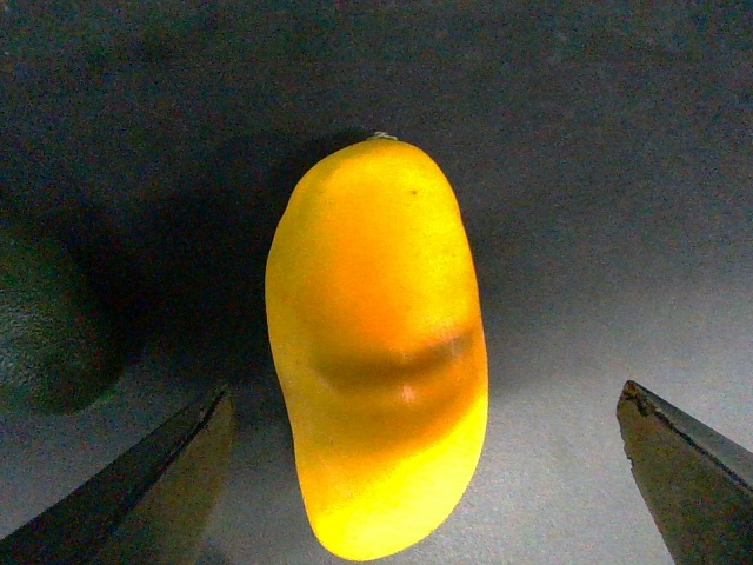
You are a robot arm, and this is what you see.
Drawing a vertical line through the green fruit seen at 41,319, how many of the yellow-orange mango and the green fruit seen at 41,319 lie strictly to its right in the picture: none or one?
One.
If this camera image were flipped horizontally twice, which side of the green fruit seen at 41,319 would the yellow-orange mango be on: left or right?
Right.
